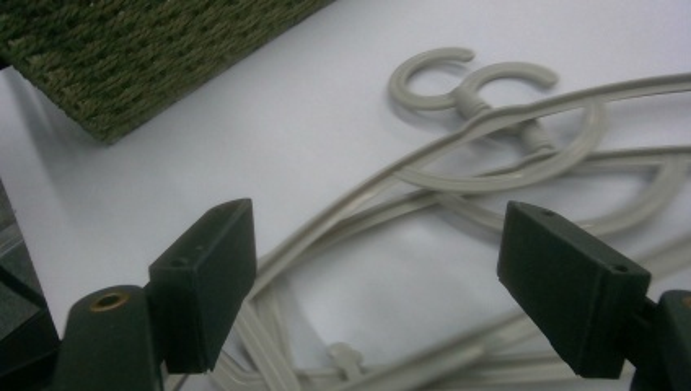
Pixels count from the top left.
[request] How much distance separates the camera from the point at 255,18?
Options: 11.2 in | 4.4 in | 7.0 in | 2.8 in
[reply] 11.2 in
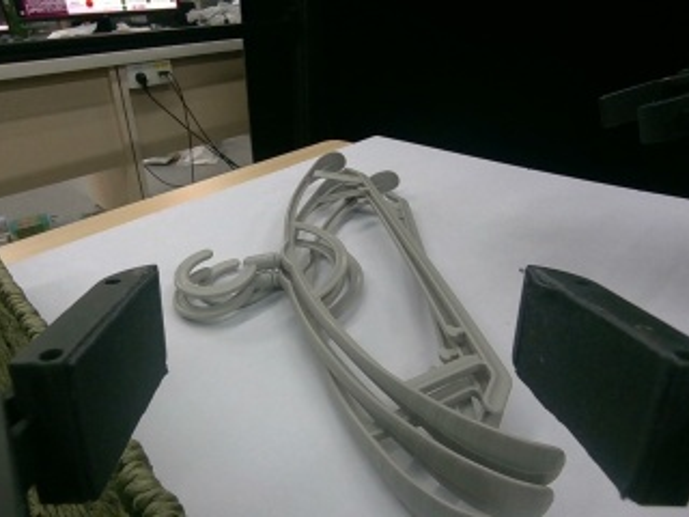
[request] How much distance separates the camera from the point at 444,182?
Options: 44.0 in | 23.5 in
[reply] 23.5 in
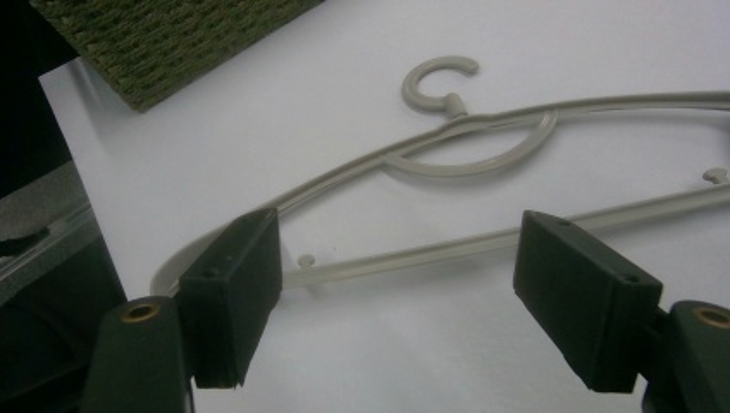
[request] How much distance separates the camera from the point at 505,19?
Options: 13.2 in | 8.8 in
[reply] 13.2 in
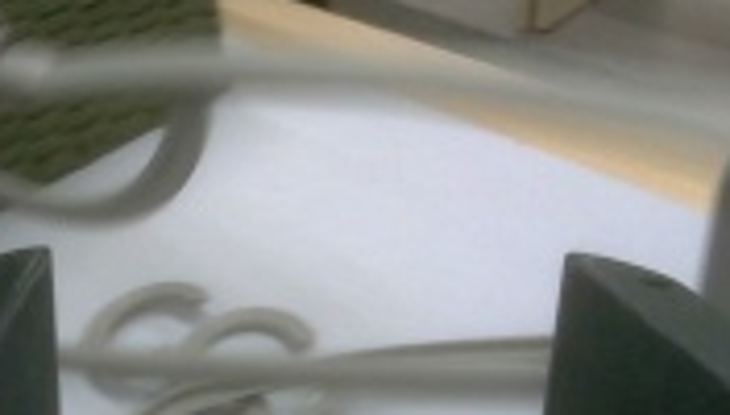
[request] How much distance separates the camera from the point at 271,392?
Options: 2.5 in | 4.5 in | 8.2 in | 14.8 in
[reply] 14.8 in
